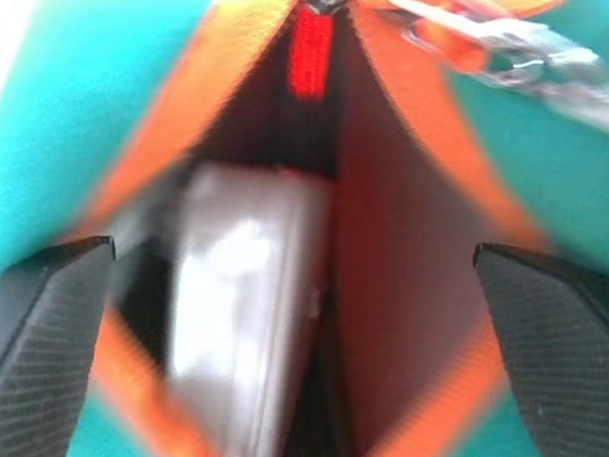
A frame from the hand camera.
Operator: Camera distance of the surface at column 535, row 448? (in centimetres) Answer in a sentence.
Robot: The surface at column 535, row 448 appears at a camera distance of 9.2 cm.
Operator: how far away is the surface at column 486, row 210 from the camera in this shot
(in centimetres) Answer in a sentence.
Robot: The surface at column 486, row 210 is at a depth of 9.4 cm.
Operator: At what distance from the camera does the surface at column 54, row 338 appear? (in centimetres) Answer in a sentence.
Robot: The surface at column 54, row 338 appears at a camera distance of 6.9 cm.
Operator: Tell me how far into the scene the surface at column 152, row 100 sits, measured from the camera. (in centimetres) Answer in a sentence.
Robot: From where the picture was taken, the surface at column 152, row 100 is about 8.0 cm away.
Operator: What's the camera depth reading for the surface at column 444, row 88? (in centimetres) Answer in a sentence.
Robot: The surface at column 444, row 88 appears at a camera distance of 8.0 cm.
Operator: What is the distance between the camera and the surface at column 579, row 335? (in centimetres) Answer in a sentence.
Robot: The surface at column 579, row 335 appears at a camera distance of 7.3 cm.
